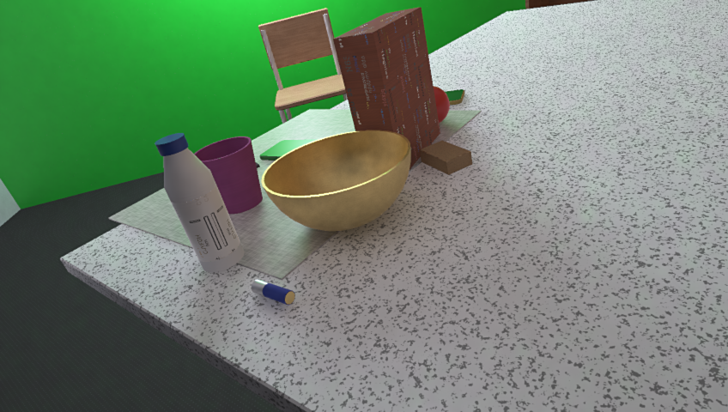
### what's the real distance the bowl seen at 339,172 to the battery seen at 273,292
22.7 cm

### Is it the case that the battery seen at 273,292 is closer to the camera than the box seen at 391,77?
Yes

### Out of the point at 682,112 and the point at 631,172, which one is the farther away?
The point at 682,112

### Measure the straight-line distance from the point at 166,150 to the box seen at 391,77.
28.6 cm

